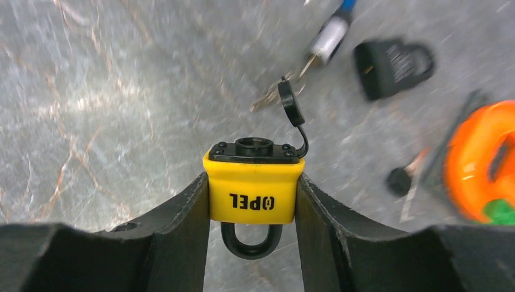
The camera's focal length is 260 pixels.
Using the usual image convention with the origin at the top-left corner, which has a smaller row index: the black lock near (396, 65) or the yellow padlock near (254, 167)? the black lock
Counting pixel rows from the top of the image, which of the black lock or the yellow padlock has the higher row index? the yellow padlock
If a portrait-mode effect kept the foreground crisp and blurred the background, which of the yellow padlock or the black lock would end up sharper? the yellow padlock
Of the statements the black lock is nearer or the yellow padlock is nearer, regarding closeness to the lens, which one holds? the yellow padlock is nearer
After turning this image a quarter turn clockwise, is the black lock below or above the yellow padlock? below
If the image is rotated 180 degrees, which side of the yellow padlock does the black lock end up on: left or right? left
